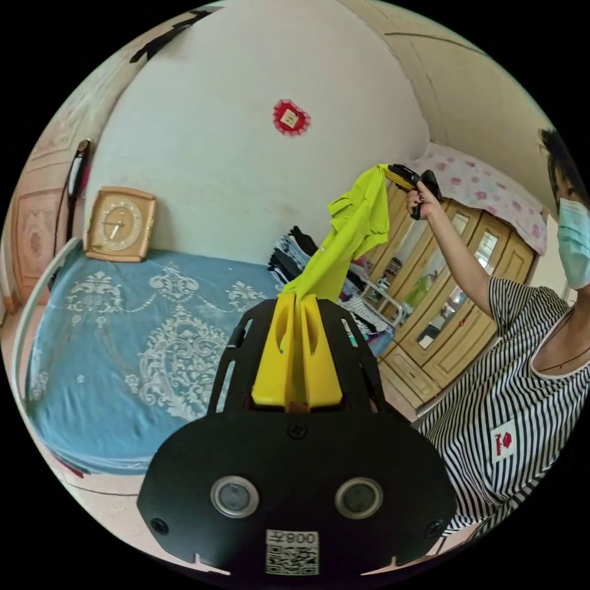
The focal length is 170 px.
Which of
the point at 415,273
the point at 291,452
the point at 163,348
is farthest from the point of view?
the point at 415,273

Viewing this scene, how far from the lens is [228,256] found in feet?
3.76

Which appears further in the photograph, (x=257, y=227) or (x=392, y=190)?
(x=392, y=190)

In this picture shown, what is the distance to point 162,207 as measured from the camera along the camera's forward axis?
0.69 meters

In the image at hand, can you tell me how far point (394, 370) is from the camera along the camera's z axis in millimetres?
1723

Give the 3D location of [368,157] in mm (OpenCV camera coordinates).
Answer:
(654, -1309, 1185)

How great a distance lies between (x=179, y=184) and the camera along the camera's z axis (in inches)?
26.46

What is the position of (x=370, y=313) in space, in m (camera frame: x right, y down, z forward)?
(0.602, 0.106, 1.337)

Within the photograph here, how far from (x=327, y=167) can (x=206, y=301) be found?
1257 millimetres

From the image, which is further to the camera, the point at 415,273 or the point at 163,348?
the point at 415,273

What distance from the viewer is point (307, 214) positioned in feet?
4.24

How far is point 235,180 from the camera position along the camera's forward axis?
2.762ft

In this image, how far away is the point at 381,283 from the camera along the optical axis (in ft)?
5.63

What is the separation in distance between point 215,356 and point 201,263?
652mm

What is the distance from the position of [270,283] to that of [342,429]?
1.15 m

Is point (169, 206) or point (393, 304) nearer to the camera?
point (169, 206)

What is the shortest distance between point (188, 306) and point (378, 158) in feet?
6.48

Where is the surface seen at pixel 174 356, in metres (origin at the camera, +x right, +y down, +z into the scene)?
(-0.385, 0.176, 0.447)

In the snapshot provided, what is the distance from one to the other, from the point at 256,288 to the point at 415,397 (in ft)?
6.76

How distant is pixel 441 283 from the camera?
1338 millimetres

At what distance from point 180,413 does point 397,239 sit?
2.02 metres

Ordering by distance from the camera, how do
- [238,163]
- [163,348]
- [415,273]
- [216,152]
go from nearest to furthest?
[163,348] < [216,152] < [238,163] < [415,273]

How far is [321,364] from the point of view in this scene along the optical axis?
75mm
